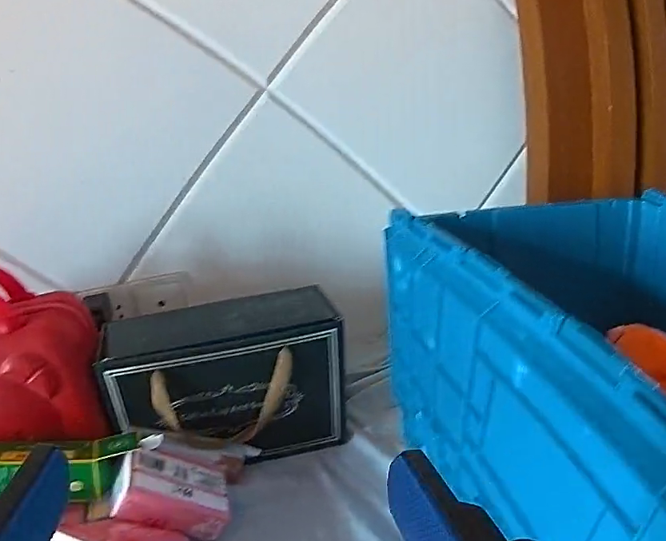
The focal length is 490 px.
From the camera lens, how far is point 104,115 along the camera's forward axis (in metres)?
0.610

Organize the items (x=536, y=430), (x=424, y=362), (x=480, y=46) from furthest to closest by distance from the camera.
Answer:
1. (x=480, y=46)
2. (x=424, y=362)
3. (x=536, y=430)

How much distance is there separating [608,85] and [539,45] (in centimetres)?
14.1

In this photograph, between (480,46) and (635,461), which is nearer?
(635,461)

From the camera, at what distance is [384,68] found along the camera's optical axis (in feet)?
2.375

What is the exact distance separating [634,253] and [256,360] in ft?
1.693

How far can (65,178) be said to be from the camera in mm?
617

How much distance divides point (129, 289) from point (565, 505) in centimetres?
64.9

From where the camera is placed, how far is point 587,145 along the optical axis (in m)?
0.761

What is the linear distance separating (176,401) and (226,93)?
0.429 metres

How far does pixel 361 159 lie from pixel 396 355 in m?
0.363

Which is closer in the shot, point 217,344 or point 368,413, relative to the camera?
point 217,344

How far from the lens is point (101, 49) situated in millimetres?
580

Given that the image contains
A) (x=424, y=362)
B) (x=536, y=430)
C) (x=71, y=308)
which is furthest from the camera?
(x=71, y=308)

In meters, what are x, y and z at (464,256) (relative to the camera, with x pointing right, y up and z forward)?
(0.098, 0.012, 0.354)

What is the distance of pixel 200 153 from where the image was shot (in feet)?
2.214

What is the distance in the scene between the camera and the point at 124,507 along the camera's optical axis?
39.8cm

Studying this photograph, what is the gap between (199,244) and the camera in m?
0.715

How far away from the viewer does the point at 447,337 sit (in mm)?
367

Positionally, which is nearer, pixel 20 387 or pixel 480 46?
pixel 20 387

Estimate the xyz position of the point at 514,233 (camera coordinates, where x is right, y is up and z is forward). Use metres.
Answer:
(0.202, 0.043, 0.517)

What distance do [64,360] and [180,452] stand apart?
0.532ft

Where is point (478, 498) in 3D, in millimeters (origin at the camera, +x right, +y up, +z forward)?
(116, -164, 329)
